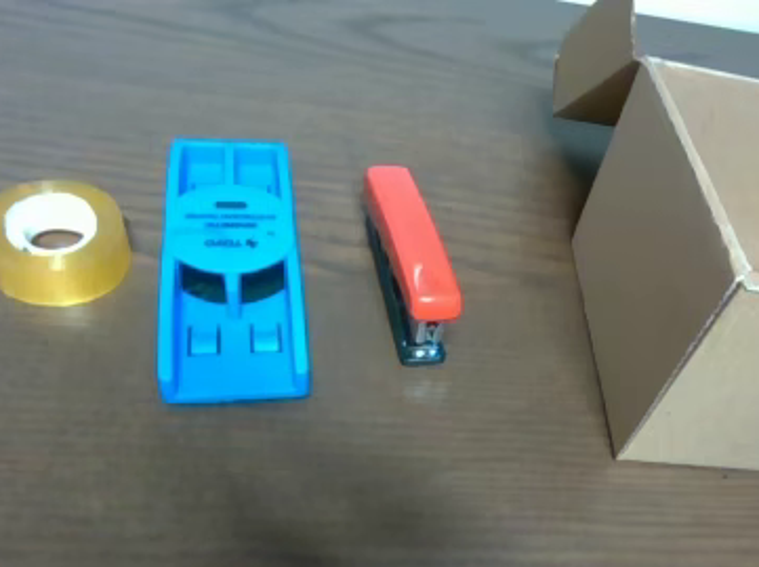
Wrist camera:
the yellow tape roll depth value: 25.8 centimetres
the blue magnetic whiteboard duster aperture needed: 5.0 centimetres
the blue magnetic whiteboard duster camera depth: 26.1 centimetres
